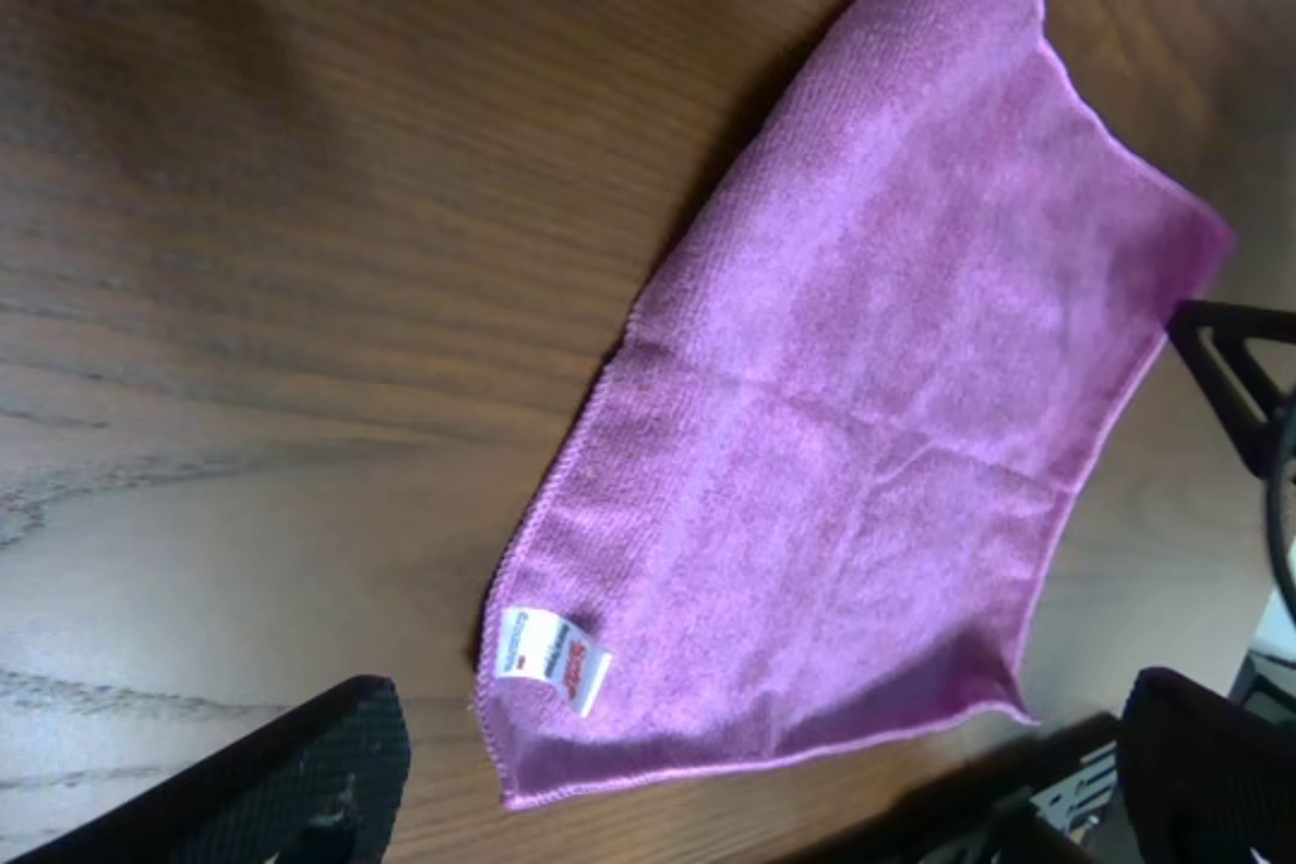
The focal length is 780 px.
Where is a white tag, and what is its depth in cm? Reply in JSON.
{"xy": [546, 651], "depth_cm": 23.1}
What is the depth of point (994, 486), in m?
0.375
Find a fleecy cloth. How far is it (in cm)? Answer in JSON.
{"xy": [802, 505], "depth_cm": 28.7}
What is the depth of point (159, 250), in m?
0.145
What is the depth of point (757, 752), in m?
0.312
